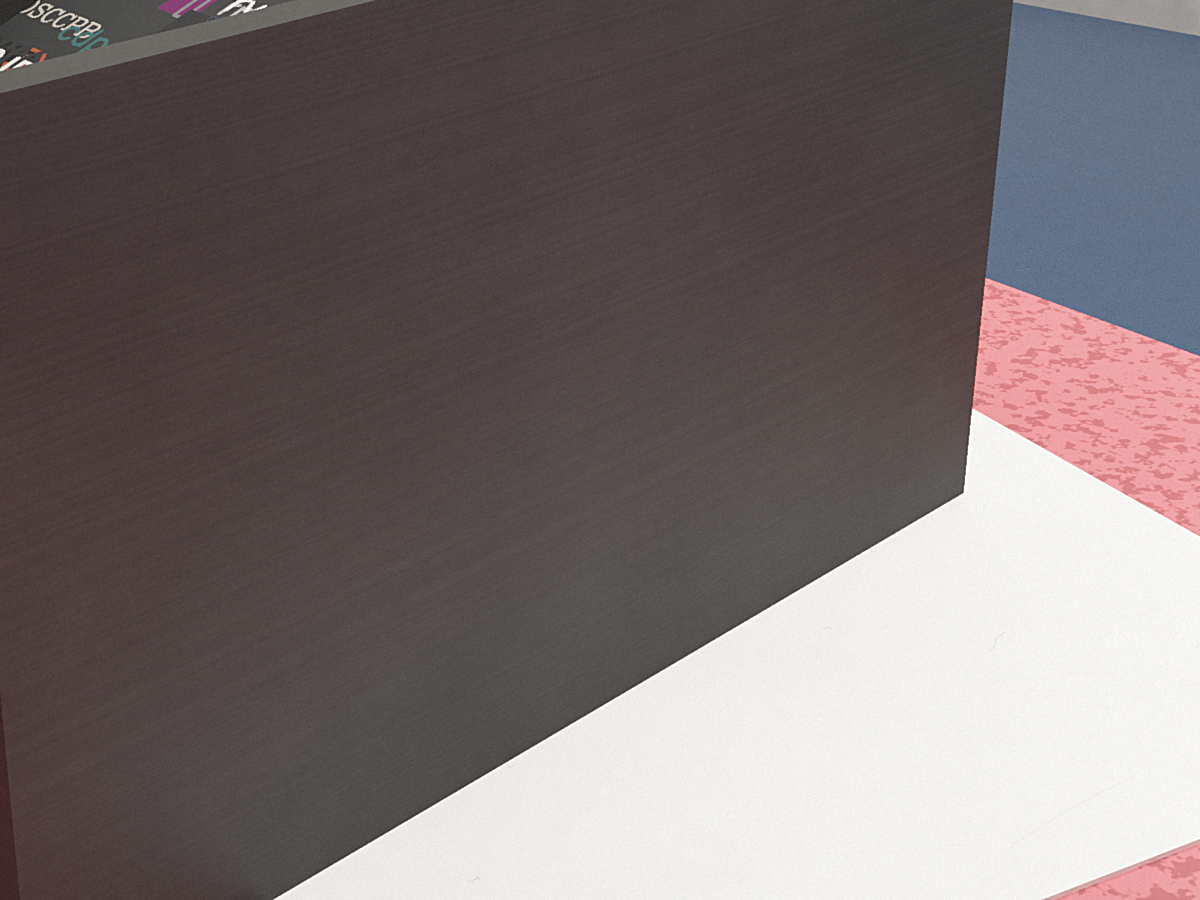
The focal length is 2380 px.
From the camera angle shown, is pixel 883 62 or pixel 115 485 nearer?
pixel 115 485

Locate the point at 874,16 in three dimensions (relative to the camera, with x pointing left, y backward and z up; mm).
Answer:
(-61, -527, 96)

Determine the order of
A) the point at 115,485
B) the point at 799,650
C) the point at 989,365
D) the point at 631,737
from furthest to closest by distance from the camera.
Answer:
the point at 989,365 → the point at 799,650 → the point at 631,737 → the point at 115,485

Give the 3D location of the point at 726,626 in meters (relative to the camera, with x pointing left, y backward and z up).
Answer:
(-0.029, -0.556, -0.041)

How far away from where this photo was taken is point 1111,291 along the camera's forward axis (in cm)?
299.3

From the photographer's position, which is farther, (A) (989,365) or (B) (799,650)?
(A) (989,365)

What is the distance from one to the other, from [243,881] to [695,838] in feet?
0.30

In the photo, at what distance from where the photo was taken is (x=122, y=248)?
1.248 ft

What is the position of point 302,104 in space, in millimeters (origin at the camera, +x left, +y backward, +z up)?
(50, -401, 58)

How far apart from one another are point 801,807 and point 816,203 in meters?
0.14

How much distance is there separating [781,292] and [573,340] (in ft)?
0.23

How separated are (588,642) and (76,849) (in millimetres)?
137

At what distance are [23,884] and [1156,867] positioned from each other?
0.22 m

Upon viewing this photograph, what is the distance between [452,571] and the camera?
1.543ft

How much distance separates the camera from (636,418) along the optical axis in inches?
19.80

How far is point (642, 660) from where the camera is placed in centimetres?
53.2

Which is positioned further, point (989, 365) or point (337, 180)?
point (989, 365)

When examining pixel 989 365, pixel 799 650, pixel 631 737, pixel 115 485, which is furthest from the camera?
pixel 989 365

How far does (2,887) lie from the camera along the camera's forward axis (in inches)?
16.10

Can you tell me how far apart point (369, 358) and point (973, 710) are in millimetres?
173

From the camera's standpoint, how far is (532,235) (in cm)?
45.8

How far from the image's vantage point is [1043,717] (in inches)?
20.70

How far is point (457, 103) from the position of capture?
0.43 metres
